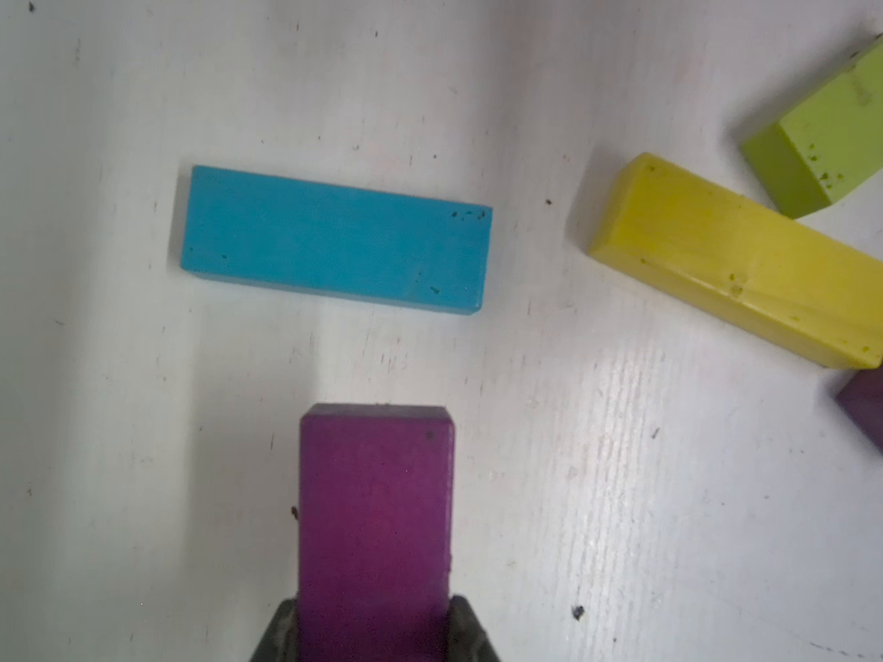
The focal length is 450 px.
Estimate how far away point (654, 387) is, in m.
0.145
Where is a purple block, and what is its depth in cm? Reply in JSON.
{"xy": [374, 562], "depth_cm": 8.3}
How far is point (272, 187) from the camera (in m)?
0.132
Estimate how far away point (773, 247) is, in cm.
13.2
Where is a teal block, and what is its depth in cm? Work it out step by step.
Pixel: (337, 239)
Endpoints: (183, 219), (487, 262)
Apparent span = √((487 - 183)² + (262 - 219)²) = 307 px
Real span ≈ 9.0 cm
Depth = focal length · real span / apparent span = 450 · 9.0 / 307 = 13.2 cm
